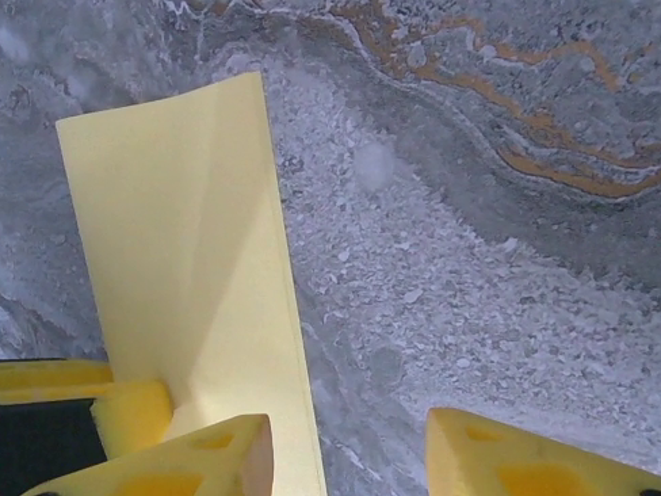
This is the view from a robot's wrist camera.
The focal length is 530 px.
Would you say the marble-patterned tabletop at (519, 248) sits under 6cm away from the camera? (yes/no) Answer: No.
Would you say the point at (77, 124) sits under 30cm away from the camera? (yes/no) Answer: Yes.
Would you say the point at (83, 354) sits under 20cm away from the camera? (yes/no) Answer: No.
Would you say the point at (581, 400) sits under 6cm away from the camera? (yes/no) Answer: No.
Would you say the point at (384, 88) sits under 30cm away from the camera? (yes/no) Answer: Yes.
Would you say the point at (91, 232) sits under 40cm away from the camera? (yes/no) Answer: Yes.
